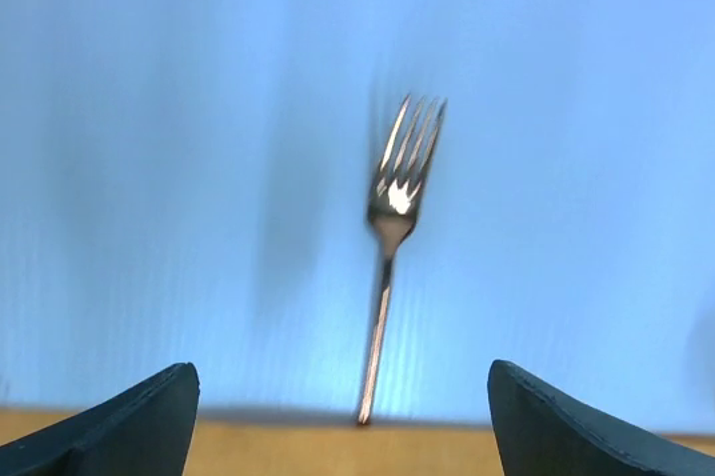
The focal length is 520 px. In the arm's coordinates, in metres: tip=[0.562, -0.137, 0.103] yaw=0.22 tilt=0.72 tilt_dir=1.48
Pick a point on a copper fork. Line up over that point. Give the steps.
Copper fork: at (398, 187)
Going straight down, the gripper lands at: (297, 321)
Error right in the picture ≈ 0.042 m
Error up in the picture ≈ 0.056 m
Picture right, in the arm's axes = (cos(yaw), sin(yaw)) = (cos(0.22), sin(0.22)) = (0.976, 0.218)
Picture up, in the arm's axes = (-sin(yaw), cos(yaw)) = (-0.218, 0.976)
Move = error right × picture right + error up × picture up = 0.042 × (0.976, 0.218) + 0.056 × (-0.218, 0.976) = (0.029, 0.064) m
Goal = tip + move = (0.562, -0.137) + (0.029, 0.064) = (0.591, -0.073) m
Length of the move = √(0.029² + 0.064²) = 0.070 m
Lined up before moving (within 0.02 m)? 0.070 ≥ 0.02, so no
